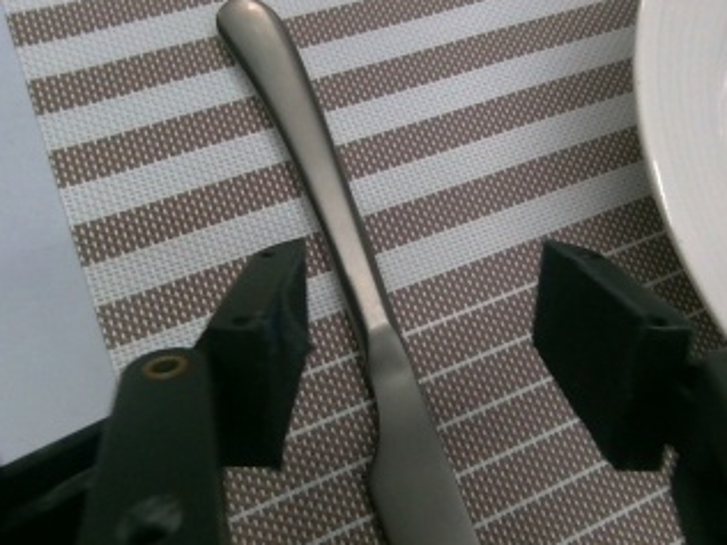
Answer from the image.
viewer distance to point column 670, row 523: 0.129 meters
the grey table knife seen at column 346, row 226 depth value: 0.137 meters
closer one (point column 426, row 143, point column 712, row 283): Point column 712, row 283
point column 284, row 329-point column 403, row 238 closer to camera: Point column 284, row 329
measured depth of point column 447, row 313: 0.136 meters
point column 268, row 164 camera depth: 0.141 meters
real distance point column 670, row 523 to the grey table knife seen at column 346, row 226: 0.117 meters
